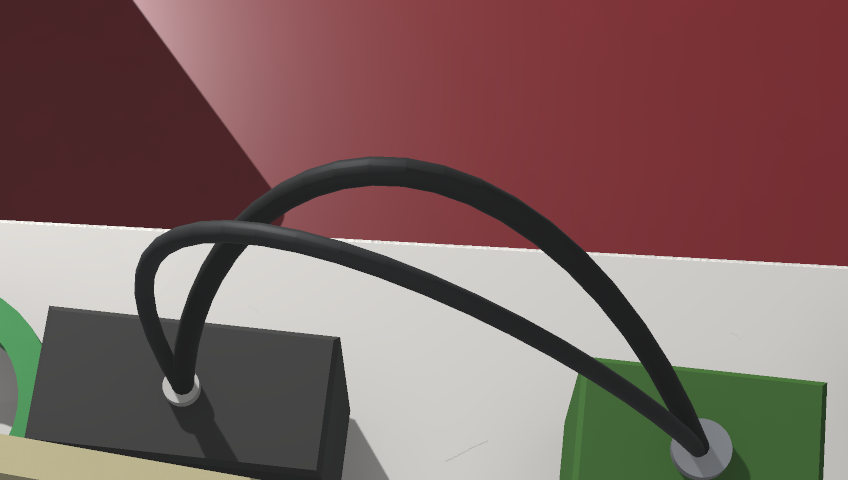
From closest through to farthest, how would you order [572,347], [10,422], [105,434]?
[572,347]
[105,434]
[10,422]

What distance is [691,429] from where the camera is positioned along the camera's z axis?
648 millimetres

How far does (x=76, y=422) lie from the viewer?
0.670m

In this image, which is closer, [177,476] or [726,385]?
[177,476]

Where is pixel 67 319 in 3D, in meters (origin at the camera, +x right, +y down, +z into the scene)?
(-0.127, 0.028, 0.683)

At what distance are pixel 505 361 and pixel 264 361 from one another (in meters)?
0.143

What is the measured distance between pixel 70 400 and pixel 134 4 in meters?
0.994

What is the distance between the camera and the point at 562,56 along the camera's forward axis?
63.33 inches

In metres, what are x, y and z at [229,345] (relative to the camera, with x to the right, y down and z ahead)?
(-0.069, 0.037, 0.679)

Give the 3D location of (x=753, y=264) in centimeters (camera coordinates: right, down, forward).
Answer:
(13.8, 1.0, 80.3)

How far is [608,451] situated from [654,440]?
17 mm

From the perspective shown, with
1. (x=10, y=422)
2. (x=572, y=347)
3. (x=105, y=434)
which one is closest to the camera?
(x=572, y=347)

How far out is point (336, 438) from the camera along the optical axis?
71.8 centimetres

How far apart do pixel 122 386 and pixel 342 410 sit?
9.7cm

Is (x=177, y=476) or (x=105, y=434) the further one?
(x=105, y=434)

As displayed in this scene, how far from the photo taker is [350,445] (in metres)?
0.776

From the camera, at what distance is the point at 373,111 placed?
159.1 cm

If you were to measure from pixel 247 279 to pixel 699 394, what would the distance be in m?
0.212

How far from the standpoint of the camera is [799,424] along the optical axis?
0.678 meters

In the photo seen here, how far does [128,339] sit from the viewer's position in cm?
68.0

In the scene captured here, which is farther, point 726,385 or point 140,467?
point 726,385

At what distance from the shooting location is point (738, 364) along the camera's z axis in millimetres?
788

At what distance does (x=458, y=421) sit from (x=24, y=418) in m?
0.173
